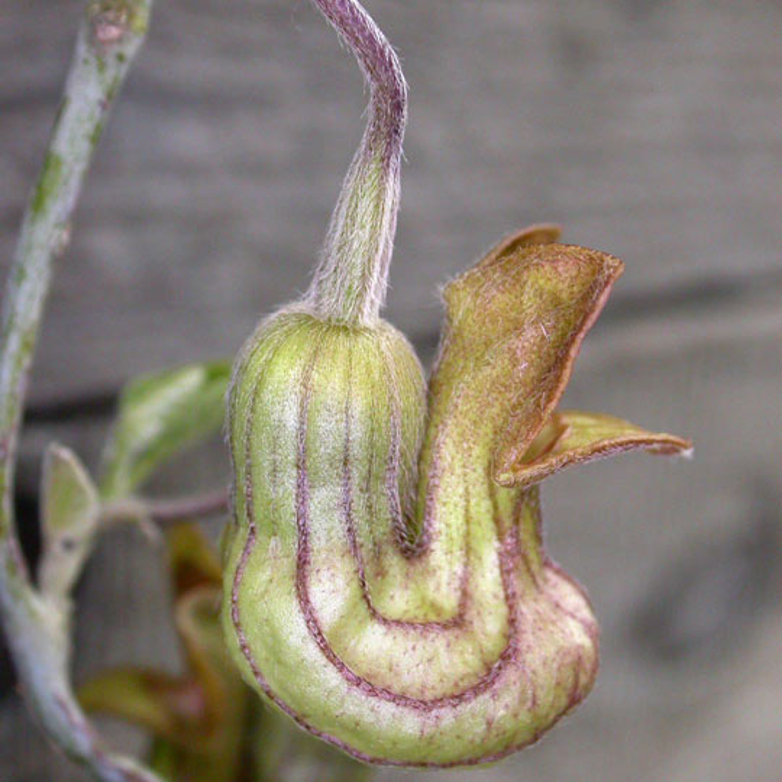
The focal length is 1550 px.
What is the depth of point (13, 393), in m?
0.099
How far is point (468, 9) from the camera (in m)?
0.159
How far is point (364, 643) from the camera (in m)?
0.087
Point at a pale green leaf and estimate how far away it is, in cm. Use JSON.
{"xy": [162, 422], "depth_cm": 11.8}
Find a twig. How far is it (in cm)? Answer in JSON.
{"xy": [164, 509], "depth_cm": 11.5}
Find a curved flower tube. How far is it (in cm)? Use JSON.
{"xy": [419, 514], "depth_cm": 9.4}
